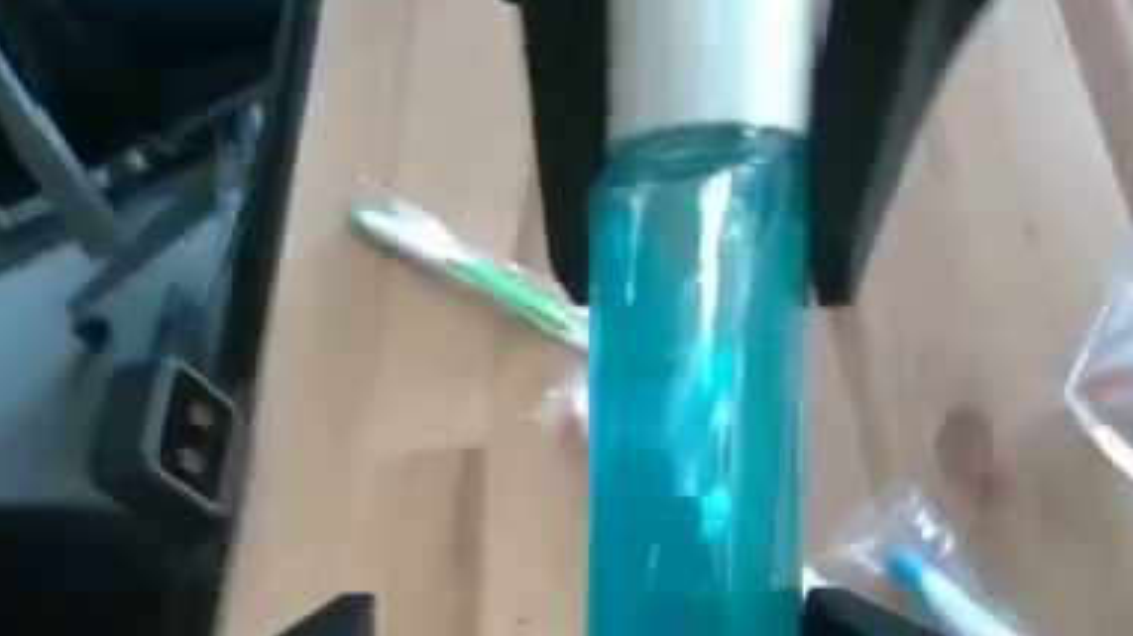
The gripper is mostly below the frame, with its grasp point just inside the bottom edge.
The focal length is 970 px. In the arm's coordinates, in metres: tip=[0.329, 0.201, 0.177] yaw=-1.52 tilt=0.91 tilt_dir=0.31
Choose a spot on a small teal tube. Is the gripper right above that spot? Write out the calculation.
Small teal tube: at (688, 521)
Spot straight below the gripper: (606, 622)
Error right in the image ~ 0.011 m
Error up in the image ~ 0.004 m
Image right, in the arm's axes = (cos(yaw), sin(yaw)) = (cos(-1.52), sin(-1.52)) = (0.051, -0.999)
Image up, in the arm's axes = (-sin(yaw), cos(yaw)) = (0.999, 0.051)
Move = error right * image right + error up * image up = 0.011 * (0.051, -0.999) + 0.004 * (0.999, 0.051) = (0.005, -0.011) m
New position = tip + move = (0.329, 0.201) + (0.005, -0.011) = (0.334, 0.190) m
Distance to move = sqrt(0.005**2 + (-0.011)**2) = 0.012 m
Lined up (within 0.02 m)? 0.012 < 0.02, so yes
